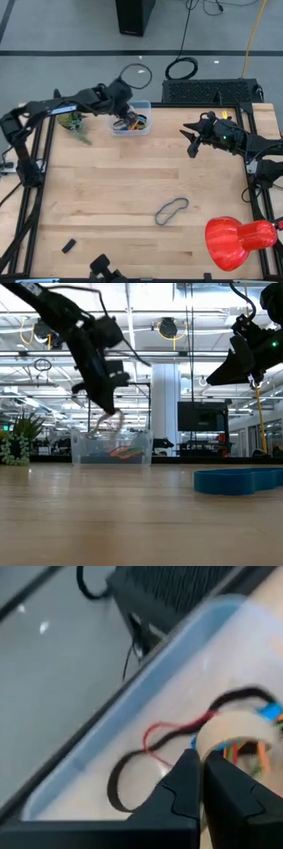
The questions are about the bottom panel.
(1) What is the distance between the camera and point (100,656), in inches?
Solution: 48.2 in.
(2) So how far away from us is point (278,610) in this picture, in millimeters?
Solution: 245 mm.
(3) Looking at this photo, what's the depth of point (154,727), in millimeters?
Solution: 229 mm.
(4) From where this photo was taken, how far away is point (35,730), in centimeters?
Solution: 119.7 cm.
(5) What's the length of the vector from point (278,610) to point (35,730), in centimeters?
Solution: 112.1 cm.
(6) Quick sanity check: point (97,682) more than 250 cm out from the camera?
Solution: Nope.
